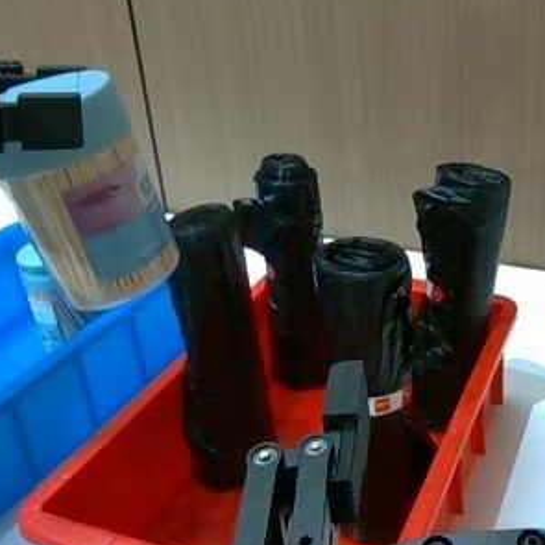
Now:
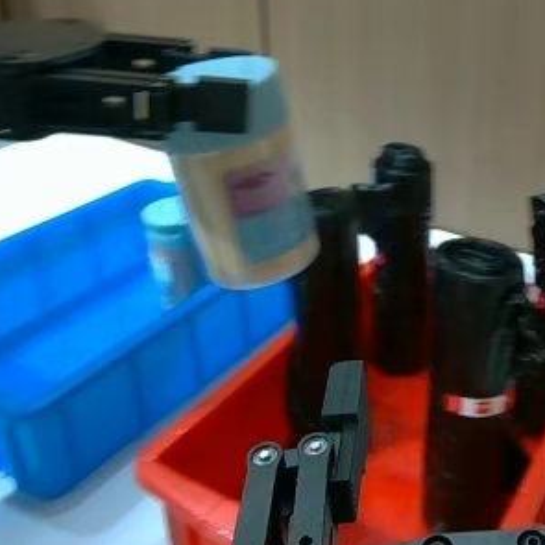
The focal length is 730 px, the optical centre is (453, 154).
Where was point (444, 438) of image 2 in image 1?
hidden
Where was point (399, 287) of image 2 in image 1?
[295, 299]
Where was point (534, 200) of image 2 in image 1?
[417, 195]
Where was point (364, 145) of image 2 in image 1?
[248, 159]
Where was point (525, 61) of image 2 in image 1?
[404, 61]
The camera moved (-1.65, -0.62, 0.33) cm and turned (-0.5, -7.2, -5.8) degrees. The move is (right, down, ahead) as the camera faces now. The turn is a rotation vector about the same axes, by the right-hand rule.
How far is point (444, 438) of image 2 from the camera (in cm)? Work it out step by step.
Match in image 1: hidden, so can't triangulate
Estimated depth: about 36.1 cm
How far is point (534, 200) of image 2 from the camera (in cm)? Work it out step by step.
Match in image 1: (417, 195)
Lens distortion: small
Corrected for the turn = (417, 195) rotated by (0.5, 7.2, 5.8) degrees = (505, 189)
Shift in x = 505 - 534 = -29 px
Pixels from centre = 505 - 453 = 52 px
Depth = (focal length * move right - pixels from centre * move ahead) / shift = (730 * (-1.65) - 52 * 0.33) / (-29) = (-1204.5 - 17.16) / (-29) = -1221.66 / (-29) = 42.1 cm
